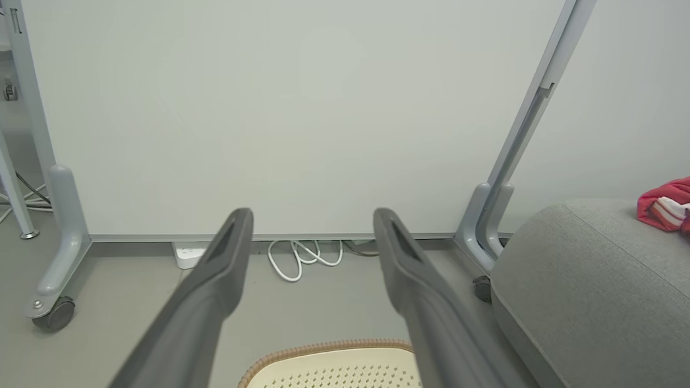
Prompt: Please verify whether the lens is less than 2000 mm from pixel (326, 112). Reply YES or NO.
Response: YES.

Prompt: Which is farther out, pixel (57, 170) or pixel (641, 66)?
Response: Pixel (641, 66).

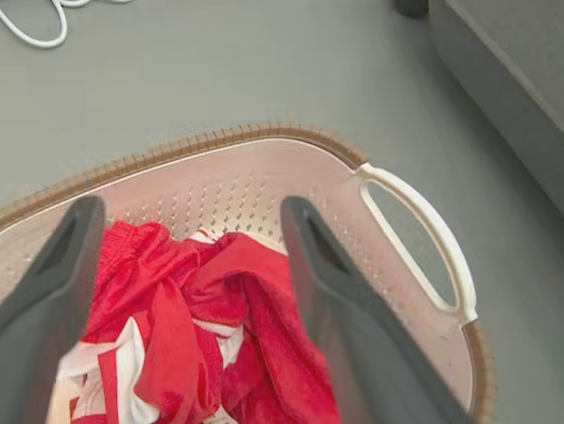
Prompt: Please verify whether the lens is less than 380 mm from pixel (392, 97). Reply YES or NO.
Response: NO.

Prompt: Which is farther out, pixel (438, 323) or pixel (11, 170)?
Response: Pixel (11, 170).

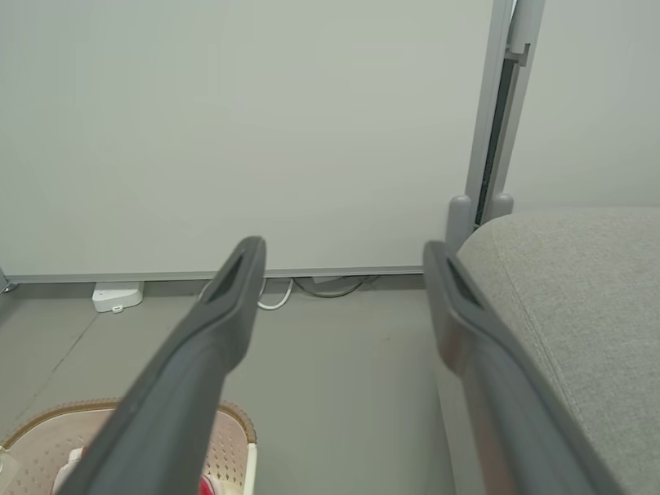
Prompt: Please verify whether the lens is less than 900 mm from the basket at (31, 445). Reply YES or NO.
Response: YES.

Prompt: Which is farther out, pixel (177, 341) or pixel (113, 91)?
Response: Pixel (113, 91).

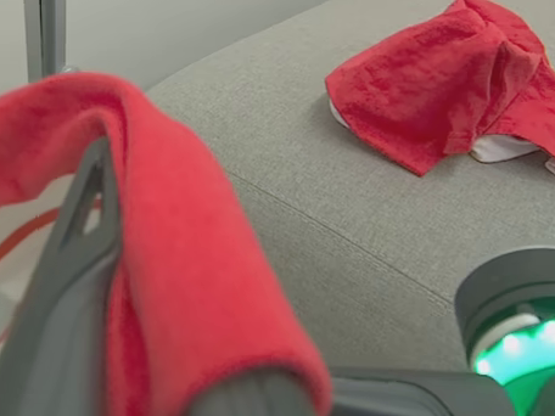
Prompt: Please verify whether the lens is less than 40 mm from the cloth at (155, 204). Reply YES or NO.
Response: NO.

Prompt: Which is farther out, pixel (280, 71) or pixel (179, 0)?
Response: Pixel (179, 0).

